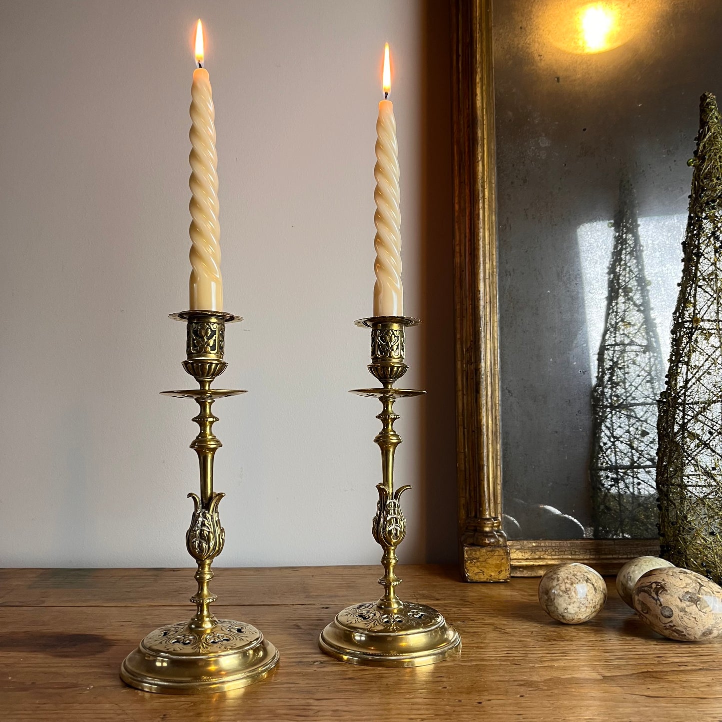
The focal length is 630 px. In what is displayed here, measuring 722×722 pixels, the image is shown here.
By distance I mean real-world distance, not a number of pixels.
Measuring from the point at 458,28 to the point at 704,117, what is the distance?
14.3 inches

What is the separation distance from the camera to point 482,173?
0.89 m

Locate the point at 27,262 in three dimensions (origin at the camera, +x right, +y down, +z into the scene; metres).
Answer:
(-0.49, -0.15, 0.93)

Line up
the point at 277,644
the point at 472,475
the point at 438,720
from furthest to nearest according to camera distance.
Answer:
the point at 472,475, the point at 277,644, the point at 438,720

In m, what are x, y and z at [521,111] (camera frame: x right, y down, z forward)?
(0.23, -0.36, 0.91)

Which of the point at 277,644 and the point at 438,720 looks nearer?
the point at 438,720

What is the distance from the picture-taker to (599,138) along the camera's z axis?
908 millimetres

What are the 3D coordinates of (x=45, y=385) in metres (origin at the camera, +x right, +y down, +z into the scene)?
(-0.46, 0.04, 0.92)

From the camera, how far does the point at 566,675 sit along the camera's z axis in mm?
539

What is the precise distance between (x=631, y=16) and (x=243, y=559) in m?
0.98

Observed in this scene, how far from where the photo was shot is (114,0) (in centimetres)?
96

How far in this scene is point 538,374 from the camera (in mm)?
887

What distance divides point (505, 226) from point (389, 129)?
0.34 metres

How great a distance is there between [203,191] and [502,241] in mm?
496

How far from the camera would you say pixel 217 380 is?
0.93 meters

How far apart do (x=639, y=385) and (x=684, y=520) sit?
201 millimetres

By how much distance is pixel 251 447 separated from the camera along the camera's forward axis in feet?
3.06

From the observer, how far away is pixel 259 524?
0.93 m

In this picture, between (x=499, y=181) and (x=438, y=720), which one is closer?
(x=438, y=720)

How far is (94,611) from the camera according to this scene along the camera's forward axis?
0.71 m

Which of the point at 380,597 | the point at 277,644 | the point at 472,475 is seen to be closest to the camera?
the point at 277,644

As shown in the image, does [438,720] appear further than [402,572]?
No

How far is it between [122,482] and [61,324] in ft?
0.82
